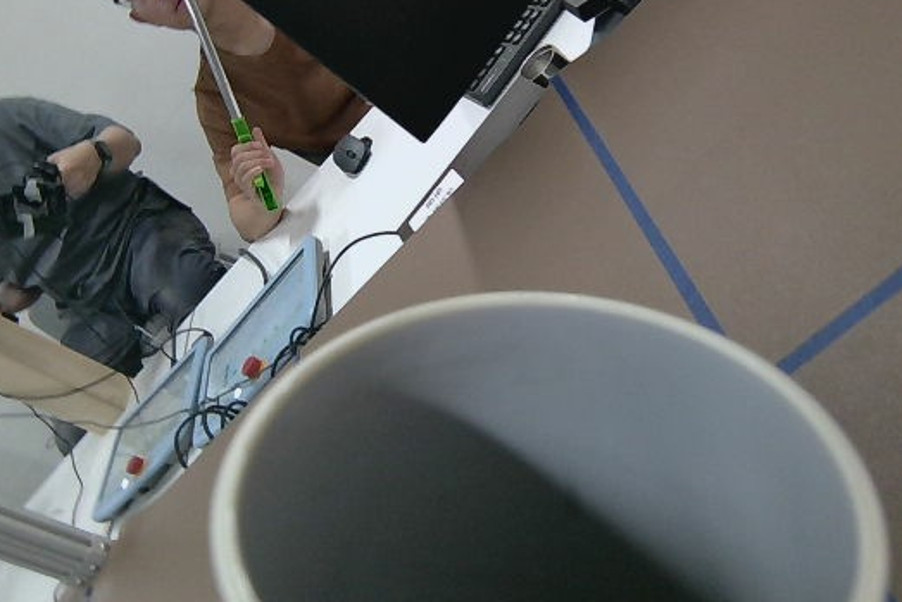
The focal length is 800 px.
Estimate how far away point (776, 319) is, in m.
0.42
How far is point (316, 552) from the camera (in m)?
0.15
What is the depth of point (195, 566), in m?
0.78
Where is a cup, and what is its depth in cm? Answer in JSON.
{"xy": [497, 466], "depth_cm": 18.2}
